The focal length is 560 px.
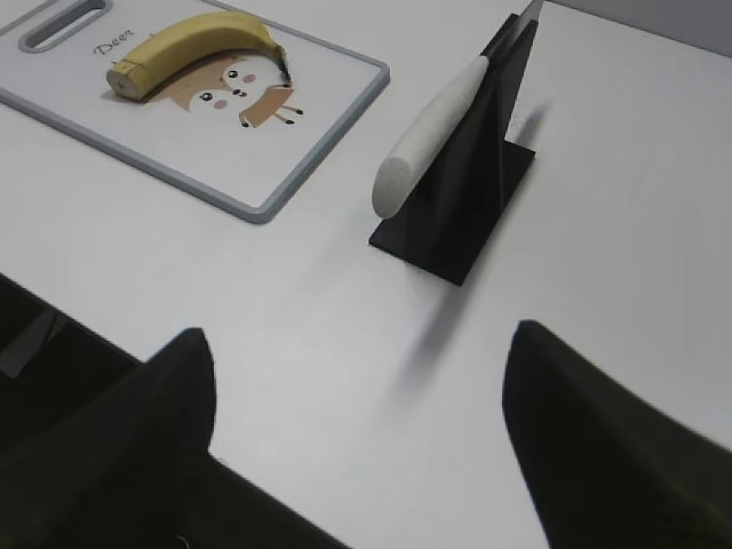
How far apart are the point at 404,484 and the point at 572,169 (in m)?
0.298

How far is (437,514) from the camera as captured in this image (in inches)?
12.68

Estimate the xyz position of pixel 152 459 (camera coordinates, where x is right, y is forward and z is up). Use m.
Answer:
(-0.033, 0.086, -0.031)

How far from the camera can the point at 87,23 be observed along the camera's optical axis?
1.889ft

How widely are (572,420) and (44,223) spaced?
44.5 centimetres

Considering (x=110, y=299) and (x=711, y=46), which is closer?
(x=110, y=299)

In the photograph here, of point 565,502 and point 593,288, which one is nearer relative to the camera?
point 565,502

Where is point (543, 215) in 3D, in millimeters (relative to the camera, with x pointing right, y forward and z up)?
(141, 451, 30)

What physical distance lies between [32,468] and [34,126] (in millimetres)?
511

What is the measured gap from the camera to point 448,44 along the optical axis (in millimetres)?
579

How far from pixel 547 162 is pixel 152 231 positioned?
0.330m

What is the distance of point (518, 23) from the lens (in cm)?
37.7

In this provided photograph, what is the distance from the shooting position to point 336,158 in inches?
19.04

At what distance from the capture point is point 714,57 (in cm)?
57.8

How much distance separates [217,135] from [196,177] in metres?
0.050

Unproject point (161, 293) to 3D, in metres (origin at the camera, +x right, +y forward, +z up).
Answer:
(-0.146, 0.400, -0.028)

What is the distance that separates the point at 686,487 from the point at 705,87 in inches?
23.33

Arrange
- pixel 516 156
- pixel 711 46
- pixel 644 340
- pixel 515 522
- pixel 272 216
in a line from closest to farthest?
pixel 515 522 → pixel 644 340 → pixel 272 216 → pixel 516 156 → pixel 711 46

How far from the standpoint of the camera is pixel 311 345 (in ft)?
1.245

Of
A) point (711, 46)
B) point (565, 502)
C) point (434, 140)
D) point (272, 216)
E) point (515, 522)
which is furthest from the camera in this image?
point (711, 46)

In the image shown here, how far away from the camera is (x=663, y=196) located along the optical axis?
0.465 metres

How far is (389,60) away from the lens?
0.561 m

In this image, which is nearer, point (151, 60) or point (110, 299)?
point (110, 299)
